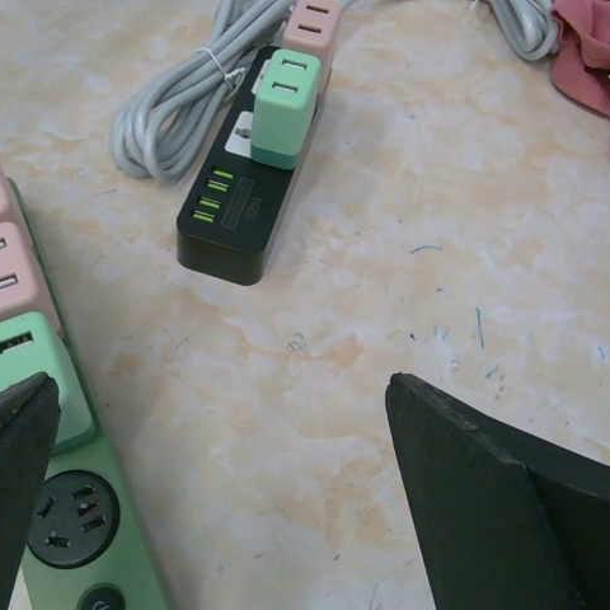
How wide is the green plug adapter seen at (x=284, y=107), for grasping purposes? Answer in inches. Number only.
1.2

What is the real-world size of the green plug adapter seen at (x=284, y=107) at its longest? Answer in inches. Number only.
2.2

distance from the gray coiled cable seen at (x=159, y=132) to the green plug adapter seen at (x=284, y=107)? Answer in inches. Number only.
3.0

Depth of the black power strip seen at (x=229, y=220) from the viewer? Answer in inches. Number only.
11.2

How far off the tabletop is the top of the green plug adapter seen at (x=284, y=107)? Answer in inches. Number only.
3.0

